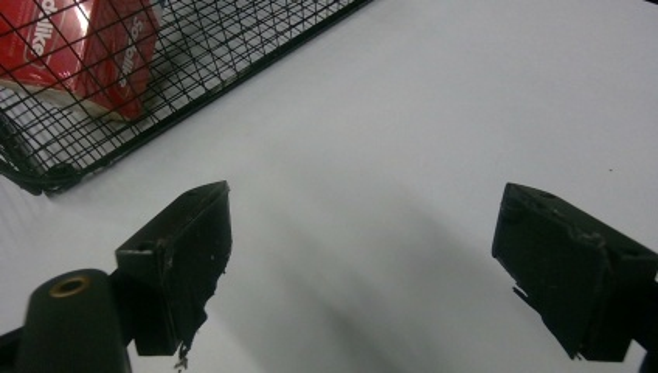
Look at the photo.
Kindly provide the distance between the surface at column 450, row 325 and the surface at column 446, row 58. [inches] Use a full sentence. Taking depth into account, the surface at column 450, row 325 and the surface at column 446, row 58 are 7.6 in apart.
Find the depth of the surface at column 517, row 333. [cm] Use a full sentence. The distance between the lens and the surface at column 517, row 333 is 15.0 cm.
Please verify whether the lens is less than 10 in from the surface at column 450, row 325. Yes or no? yes
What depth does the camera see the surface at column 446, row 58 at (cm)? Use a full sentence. From the lens, the surface at column 446, row 58 is about 25.4 cm away.
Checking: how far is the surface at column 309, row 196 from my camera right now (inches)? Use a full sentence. The depth of the surface at column 309, row 196 is 7.5 in.
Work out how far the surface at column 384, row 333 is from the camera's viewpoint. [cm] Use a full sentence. The range from the camera to the surface at column 384, row 333 is 15.1 cm.
